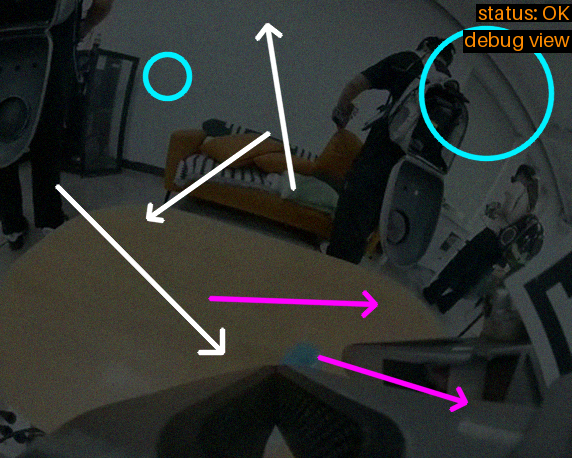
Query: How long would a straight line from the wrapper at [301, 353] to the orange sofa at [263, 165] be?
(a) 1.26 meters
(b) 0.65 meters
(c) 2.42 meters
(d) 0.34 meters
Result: a
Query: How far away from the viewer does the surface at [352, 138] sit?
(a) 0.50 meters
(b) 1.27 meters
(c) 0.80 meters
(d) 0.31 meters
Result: b
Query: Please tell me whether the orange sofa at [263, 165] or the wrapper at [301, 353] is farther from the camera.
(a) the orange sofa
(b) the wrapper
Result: a
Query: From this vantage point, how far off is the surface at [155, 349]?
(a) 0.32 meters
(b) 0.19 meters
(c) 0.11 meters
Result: b
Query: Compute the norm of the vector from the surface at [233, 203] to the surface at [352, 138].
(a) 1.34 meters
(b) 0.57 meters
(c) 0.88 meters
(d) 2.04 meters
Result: c
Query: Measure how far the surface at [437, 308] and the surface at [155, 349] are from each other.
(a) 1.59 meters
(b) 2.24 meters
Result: b
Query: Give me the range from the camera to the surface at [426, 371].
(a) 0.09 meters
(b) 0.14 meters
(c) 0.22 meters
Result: a
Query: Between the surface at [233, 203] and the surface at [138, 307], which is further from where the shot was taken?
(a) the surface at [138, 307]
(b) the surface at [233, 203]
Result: b
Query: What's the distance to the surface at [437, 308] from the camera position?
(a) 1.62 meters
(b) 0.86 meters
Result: a
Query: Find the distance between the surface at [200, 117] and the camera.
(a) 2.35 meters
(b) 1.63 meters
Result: b
